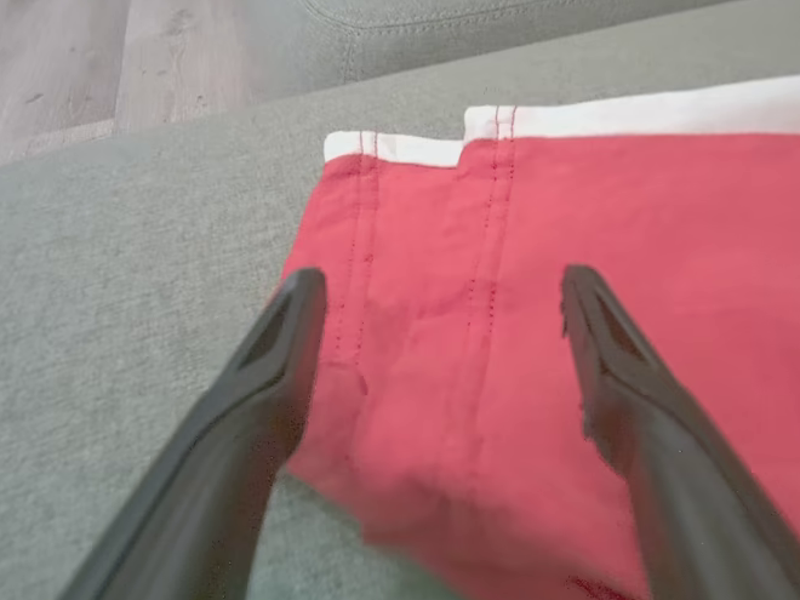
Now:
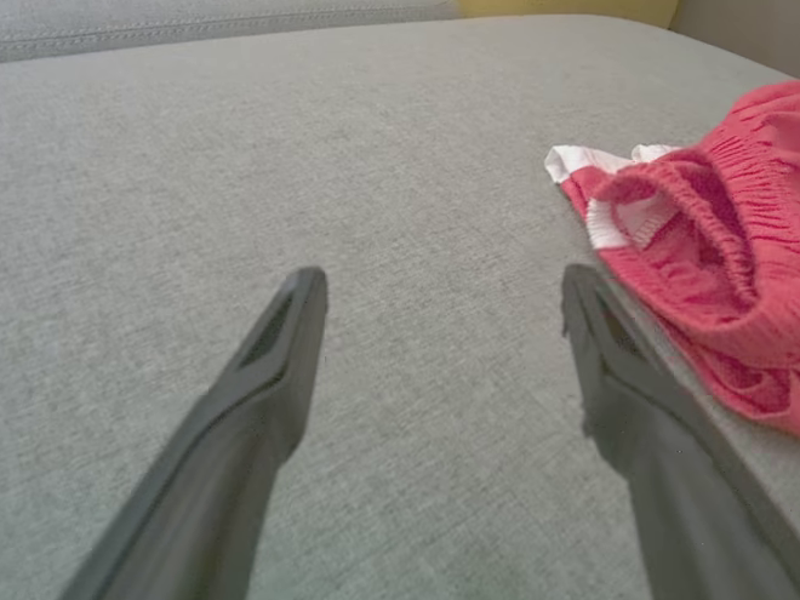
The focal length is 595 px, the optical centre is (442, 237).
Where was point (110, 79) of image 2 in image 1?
[674, 87]
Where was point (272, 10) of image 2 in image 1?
out of view
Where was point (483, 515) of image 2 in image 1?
out of view
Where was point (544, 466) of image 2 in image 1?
out of view
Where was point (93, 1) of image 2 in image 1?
out of view
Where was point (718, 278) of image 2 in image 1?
out of view
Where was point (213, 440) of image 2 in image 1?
on the gripper
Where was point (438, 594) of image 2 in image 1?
out of view
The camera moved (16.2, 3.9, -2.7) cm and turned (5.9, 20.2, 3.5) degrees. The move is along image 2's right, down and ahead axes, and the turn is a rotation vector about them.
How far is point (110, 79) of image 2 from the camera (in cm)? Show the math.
Same point in image 1: (674, 87)
Lens distortion: small
Corrected for the turn = (674, 87) rotated by (-5.9, -20.2, -3.5) degrees = (444, 152)
Parallax in x = 444 - 110 = 334 px
Pixels from centre = 444 - 442 = 2 px
Depth = (focal length × move right - pixels from centre × move ahead) / parallax = (595 × 16.2 - 2 × (-2.7)) / 334 = (9639 - (-5.4)) / 334 = 9644.4 / 334 = 28.9 cm
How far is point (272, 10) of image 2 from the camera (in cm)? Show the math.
Same point in image 1: out of view, so can't triangulate
Estimated depth ≈ 54.4 cm
